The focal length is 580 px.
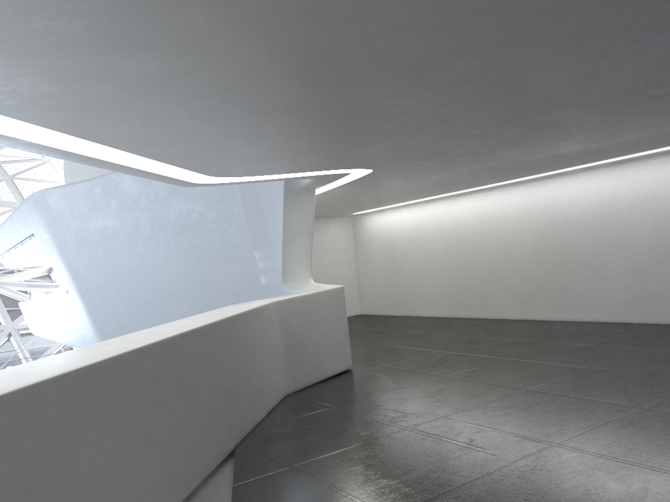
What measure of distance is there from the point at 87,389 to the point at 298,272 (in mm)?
9221

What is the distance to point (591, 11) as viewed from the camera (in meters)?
4.32

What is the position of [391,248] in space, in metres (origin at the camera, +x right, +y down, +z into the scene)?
(2.03, -0.08, 20.79)

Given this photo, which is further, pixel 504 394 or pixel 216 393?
pixel 504 394

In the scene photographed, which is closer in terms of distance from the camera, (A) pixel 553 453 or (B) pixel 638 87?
(A) pixel 553 453

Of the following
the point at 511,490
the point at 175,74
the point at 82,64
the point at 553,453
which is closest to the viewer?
the point at 82,64

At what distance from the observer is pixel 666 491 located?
5001 millimetres

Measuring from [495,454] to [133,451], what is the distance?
12.2 ft

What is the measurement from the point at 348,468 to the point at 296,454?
35.5 inches

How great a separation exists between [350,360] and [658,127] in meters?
6.95

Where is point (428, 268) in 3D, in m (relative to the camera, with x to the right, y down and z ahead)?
(3.13, 0.58, 19.33)

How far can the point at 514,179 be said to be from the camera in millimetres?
15142

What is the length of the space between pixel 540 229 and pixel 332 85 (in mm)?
11933

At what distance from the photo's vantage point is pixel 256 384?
8.60 m

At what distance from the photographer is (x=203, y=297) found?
55.2 ft

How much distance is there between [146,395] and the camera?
17.9ft

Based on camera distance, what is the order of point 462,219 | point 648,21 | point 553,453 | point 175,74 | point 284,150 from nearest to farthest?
1. point 175,74
2. point 648,21
3. point 553,453
4. point 284,150
5. point 462,219

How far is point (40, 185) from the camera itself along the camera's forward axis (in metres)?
47.1

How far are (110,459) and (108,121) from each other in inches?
117

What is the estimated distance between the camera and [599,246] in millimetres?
14379

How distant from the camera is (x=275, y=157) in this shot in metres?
8.16

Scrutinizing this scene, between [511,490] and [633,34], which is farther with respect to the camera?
[511,490]

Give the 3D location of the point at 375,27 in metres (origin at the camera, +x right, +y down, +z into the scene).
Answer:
(0.28, -1.55, 4.03)
